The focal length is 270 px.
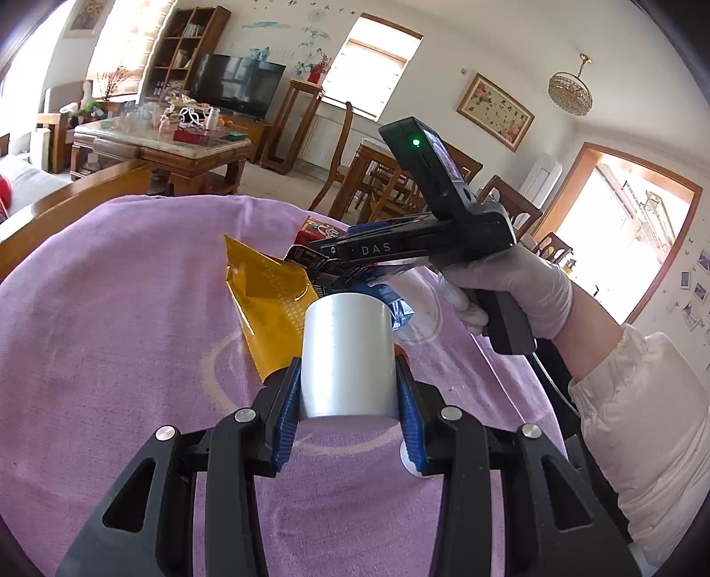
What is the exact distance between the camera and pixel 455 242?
170mm

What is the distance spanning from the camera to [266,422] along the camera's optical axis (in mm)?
70

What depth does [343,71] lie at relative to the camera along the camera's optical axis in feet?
8.44

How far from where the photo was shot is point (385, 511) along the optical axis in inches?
4.72

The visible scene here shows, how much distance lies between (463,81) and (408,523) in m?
3.95

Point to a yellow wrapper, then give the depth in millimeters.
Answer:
(266,302), 194 millimeters

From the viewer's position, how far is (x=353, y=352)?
8.8cm

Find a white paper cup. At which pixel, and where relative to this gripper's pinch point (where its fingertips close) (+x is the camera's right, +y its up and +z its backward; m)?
(349, 355), offset (0.000, 0.016, 0.043)

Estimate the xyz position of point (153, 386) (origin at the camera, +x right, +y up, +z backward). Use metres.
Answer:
(-0.111, -0.051, -0.120)

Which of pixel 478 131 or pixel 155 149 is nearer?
pixel 155 149

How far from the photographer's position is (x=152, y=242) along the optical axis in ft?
0.65

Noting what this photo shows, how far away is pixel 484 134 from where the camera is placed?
2817 mm

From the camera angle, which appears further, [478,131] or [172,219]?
[478,131]

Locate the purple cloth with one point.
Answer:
[111,311]

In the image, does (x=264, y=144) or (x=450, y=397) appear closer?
(x=450, y=397)

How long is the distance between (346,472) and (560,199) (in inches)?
163.76

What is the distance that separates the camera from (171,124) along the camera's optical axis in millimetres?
1329

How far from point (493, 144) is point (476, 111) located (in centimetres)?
49.8

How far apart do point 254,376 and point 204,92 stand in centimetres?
391.1

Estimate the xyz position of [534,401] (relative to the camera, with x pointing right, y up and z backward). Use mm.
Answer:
(217, -123, -250)
